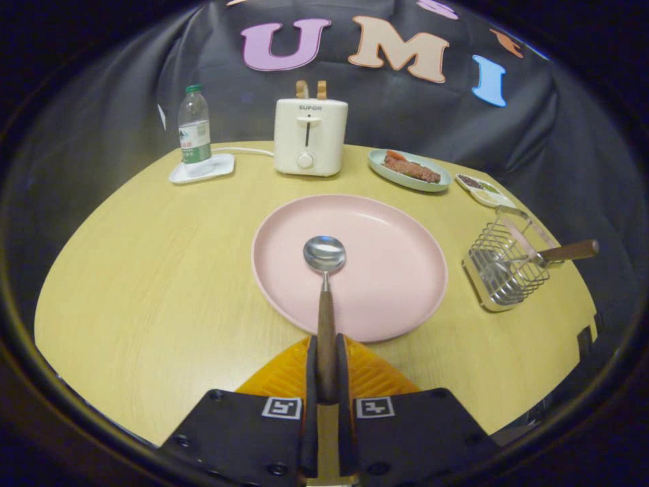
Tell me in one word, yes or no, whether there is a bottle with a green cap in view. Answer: Yes
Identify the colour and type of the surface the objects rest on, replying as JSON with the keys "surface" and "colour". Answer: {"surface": "table", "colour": "light yellow"}
Between the spot at (445, 319) and the bottle at (195, 126), what's the distance (inches)? Answer: 20.1 inches
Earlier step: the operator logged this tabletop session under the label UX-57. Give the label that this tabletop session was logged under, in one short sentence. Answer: The session was logged under the label UX-57.
Depth reading at the bottle at (195, 126) (inches)? Answer: 11.9 inches
Which one is deeper in the image, the toaster at (309, 136) or the spot at (445, 276)? Answer: the toaster at (309, 136)
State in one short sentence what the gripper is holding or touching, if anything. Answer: The gripper is holding a spoon by its brown handle.
